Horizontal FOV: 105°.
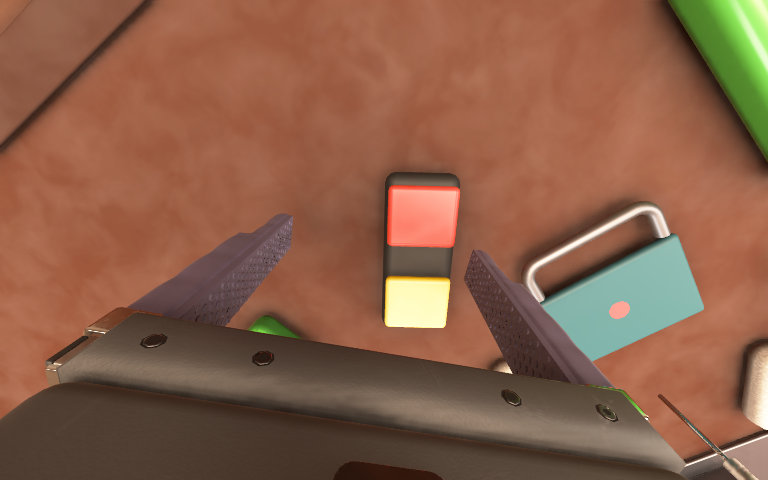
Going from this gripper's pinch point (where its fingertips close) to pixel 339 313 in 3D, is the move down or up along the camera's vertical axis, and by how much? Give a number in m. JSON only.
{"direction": "down", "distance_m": 0.060}

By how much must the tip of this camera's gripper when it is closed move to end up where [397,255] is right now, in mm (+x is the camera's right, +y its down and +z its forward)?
(12, 6, 21)

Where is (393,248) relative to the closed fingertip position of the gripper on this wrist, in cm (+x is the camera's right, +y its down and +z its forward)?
(0.9, 0.1, 1.9)

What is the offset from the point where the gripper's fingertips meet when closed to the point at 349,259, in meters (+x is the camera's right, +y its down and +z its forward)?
(-0.027, 0.010, 0.042)

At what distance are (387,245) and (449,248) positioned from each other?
0.047 m

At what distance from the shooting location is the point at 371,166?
0.738ft

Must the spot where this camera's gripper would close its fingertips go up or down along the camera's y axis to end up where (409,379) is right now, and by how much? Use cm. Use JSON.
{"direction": "down", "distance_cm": 2.7}

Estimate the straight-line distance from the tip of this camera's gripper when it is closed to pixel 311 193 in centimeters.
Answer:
7.3

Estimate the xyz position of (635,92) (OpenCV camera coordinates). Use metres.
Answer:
(0.174, -0.102, 0.207)

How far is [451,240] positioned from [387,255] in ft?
0.163

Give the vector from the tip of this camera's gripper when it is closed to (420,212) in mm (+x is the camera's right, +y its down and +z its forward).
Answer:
(27, -25, 1)

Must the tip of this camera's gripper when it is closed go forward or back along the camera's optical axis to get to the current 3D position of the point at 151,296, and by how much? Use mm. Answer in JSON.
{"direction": "back", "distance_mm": 112}

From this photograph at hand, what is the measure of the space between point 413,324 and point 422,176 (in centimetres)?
11.6

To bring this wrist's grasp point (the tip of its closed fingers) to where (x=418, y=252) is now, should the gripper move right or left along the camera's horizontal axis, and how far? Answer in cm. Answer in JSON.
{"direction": "right", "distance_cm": 2.8}

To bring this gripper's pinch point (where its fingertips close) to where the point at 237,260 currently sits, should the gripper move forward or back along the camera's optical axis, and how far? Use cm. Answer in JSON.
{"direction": "back", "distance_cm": 7.9}

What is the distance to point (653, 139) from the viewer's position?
0.711 feet

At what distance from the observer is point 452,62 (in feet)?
0.662

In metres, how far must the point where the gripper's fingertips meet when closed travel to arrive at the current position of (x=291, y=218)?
0.063

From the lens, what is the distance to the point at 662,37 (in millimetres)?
196

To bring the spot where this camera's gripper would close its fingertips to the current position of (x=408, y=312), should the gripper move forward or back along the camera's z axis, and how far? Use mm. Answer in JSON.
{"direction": "forward", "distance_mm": 28}
